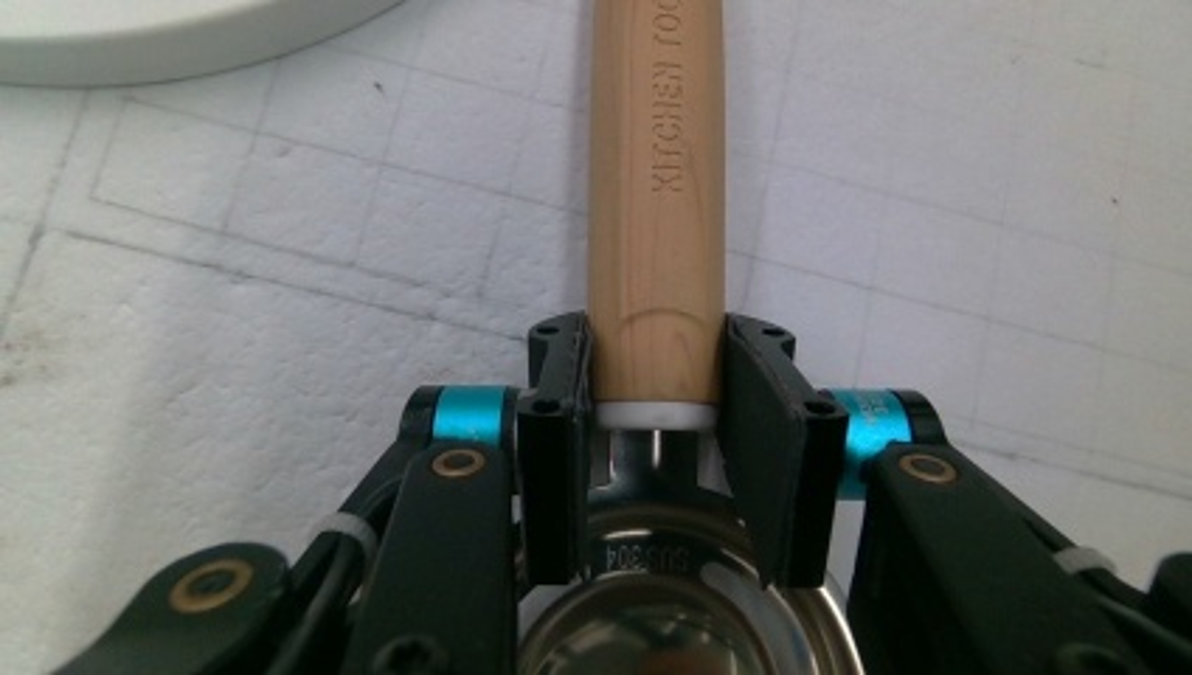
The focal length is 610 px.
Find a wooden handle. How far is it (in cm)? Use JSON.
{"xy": [656, 198], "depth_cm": 8.2}
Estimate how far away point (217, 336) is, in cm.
10.5
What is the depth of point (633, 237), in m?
0.081
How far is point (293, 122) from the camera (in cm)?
11.1
